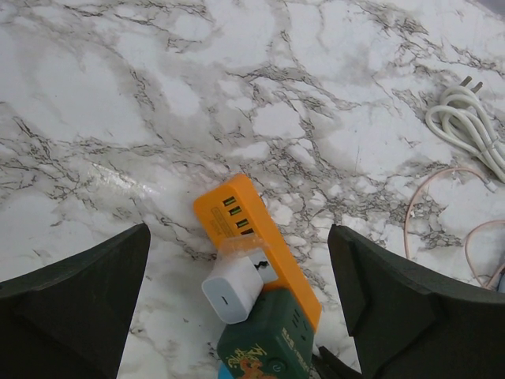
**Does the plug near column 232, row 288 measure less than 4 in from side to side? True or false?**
true

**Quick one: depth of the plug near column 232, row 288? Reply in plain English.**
From where the picture was taken, the plug near column 232, row 288 is about 8.6 in away.

